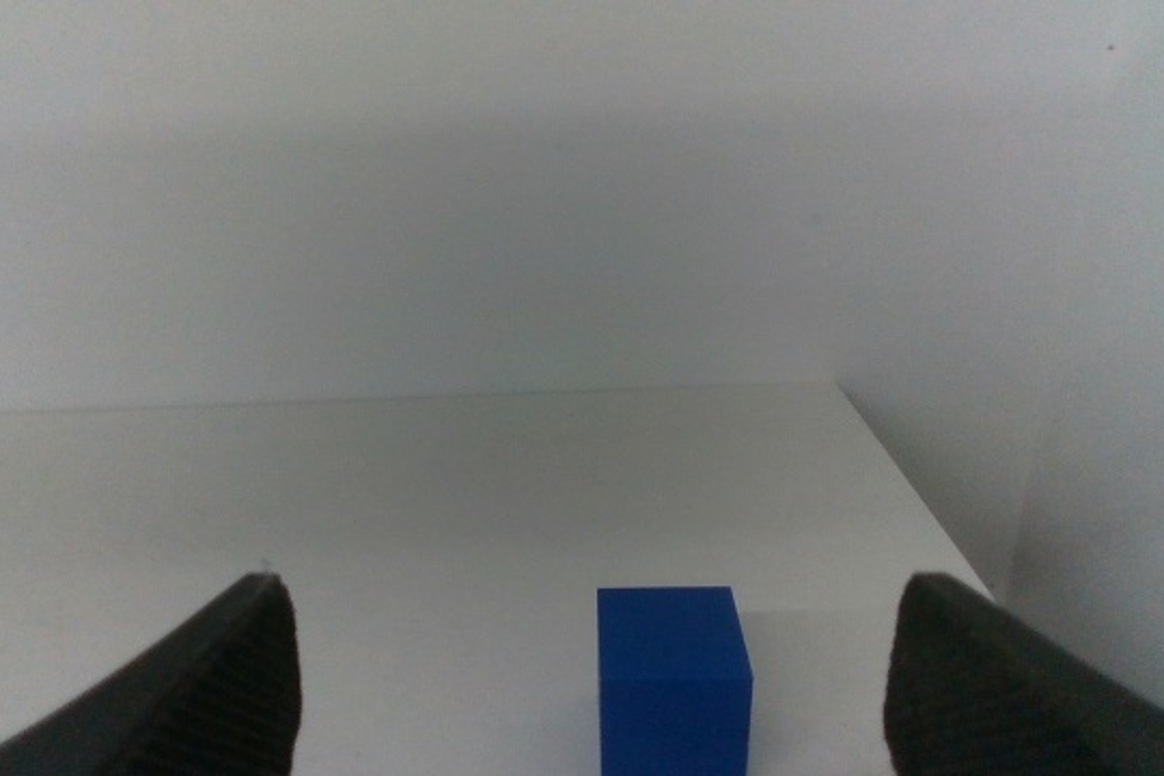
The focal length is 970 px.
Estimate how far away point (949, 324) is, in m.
0.650
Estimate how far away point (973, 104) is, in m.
0.592
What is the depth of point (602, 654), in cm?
32.7
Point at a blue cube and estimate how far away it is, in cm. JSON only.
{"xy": [673, 677], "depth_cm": 31.5}
